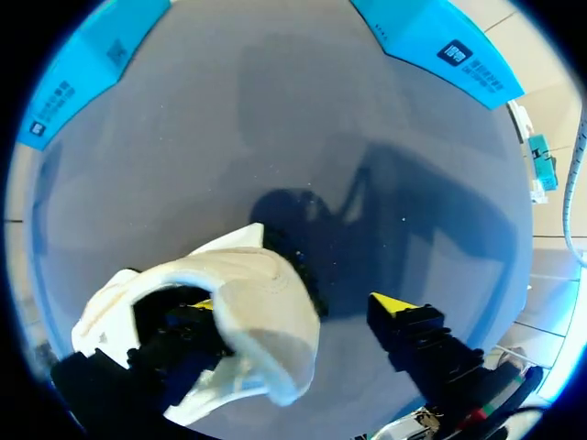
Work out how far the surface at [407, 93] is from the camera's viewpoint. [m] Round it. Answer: 0.19 meters
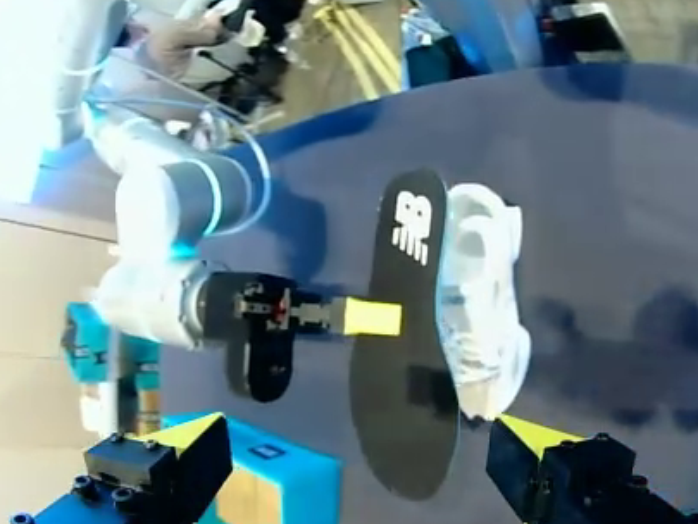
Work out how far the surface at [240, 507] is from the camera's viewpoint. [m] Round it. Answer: 0.66 meters
